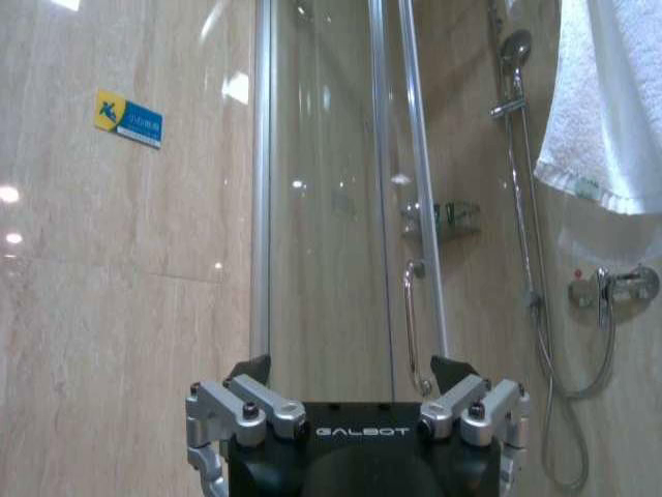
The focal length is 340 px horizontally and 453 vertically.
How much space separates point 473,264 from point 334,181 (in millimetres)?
750

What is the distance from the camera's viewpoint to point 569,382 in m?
0.971

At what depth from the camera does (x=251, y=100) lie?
0.929 m

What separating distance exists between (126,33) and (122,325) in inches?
18.64

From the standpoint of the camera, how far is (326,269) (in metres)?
0.701

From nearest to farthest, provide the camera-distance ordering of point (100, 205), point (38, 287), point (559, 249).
point (38, 287) < point (100, 205) < point (559, 249)

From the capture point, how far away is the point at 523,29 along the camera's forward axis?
3.732 ft

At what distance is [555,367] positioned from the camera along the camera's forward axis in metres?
1.002

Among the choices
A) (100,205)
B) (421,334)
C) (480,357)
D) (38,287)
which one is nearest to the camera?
(421,334)

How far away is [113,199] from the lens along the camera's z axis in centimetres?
66.0

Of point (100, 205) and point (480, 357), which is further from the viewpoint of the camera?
point (480, 357)

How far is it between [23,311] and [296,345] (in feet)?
1.550

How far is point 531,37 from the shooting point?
1116 millimetres

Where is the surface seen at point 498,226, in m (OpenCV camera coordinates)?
(0.579, -0.069, 1.189)

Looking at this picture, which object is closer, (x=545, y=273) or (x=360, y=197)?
(x=360, y=197)

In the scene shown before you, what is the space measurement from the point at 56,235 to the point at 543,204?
1.255 metres

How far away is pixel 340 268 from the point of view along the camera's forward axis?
2.181 feet

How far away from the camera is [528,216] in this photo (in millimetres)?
1103

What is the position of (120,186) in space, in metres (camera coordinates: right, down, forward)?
(-0.431, -0.098, 0.672)

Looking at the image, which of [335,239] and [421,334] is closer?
[421,334]

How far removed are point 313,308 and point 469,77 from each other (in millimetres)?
1008

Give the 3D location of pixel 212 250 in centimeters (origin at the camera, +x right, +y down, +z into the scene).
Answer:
(-28.5, -0.4, 78.2)

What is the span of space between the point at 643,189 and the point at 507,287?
0.824 meters
